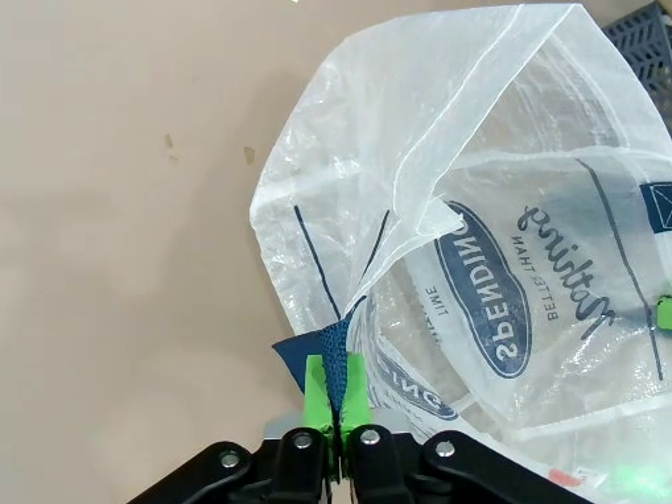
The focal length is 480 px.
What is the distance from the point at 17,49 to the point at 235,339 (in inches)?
11.36

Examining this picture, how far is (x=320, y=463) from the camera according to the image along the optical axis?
3.96 inches

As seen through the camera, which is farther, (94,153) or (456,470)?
(94,153)

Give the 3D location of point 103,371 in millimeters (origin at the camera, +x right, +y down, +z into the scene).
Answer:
(-172, 85, 315)

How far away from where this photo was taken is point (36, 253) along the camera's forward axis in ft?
0.987

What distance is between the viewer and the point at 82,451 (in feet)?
1.007

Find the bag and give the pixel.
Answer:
(519, 279)

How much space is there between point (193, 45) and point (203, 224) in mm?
139

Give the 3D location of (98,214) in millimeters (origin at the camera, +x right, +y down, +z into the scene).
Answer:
(-171, -29, 315)

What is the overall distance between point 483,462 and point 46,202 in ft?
1.085

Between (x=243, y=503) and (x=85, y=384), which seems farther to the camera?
(x=85, y=384)

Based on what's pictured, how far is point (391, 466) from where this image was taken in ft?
0.320

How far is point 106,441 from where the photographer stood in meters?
0.313

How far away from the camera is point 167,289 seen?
0.330 metres

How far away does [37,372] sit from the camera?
0.299m

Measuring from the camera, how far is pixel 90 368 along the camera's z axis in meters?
0.312
